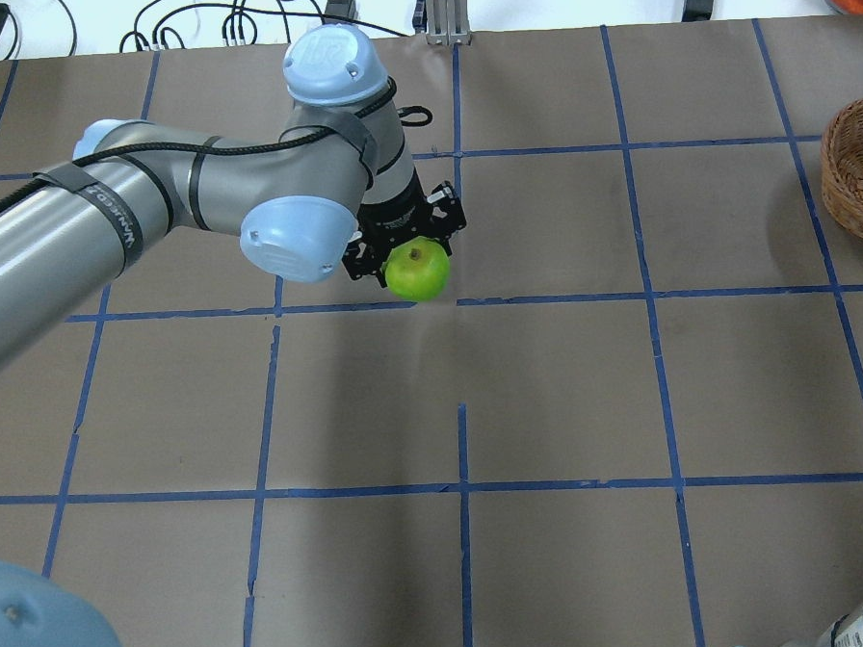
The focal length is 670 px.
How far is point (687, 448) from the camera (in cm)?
79.4
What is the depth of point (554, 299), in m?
0.878
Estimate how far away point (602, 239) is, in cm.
91.0
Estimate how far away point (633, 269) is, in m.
0.894
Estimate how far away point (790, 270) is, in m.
0.874
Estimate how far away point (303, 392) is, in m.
0.844
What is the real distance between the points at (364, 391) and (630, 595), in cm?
38.2
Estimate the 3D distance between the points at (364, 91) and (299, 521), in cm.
49.9
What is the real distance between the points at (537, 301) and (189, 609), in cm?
54.7
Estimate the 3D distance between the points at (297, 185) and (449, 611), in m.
0.493
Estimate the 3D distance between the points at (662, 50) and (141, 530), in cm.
98.8
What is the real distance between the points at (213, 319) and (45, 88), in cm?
53.8
